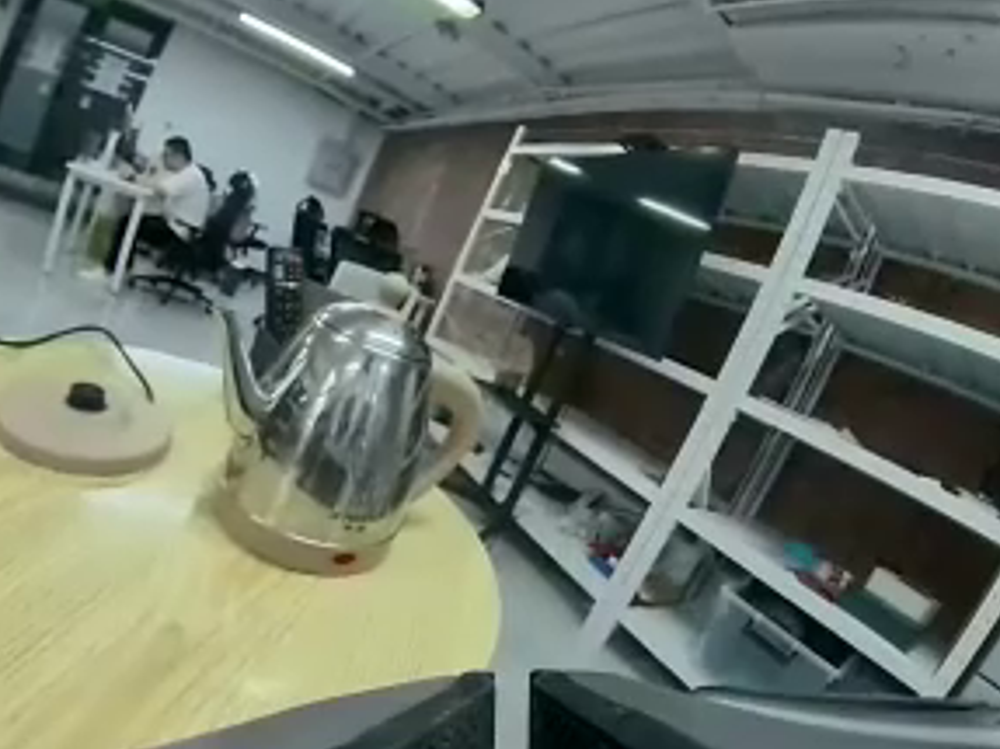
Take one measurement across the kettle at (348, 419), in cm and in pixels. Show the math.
Physical span ≈ 20.7 cm
Opposite edges: (346, 573), (351, 302)
Apparent span = √((351 - 346)² + (573 - 302)²) = 271 px
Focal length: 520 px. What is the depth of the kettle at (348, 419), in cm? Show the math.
Depth = focal length × physical span / apparent span = 520 × 20.7 / 271 = 39.7 cm
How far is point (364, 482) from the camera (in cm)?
38.1
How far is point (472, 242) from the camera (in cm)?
314.0
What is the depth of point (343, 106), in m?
5.315
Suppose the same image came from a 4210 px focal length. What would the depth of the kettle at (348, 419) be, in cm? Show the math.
Depth = focal length × physical span / apparent span = 4210 × 20.7 / 271 = 321.6 cm
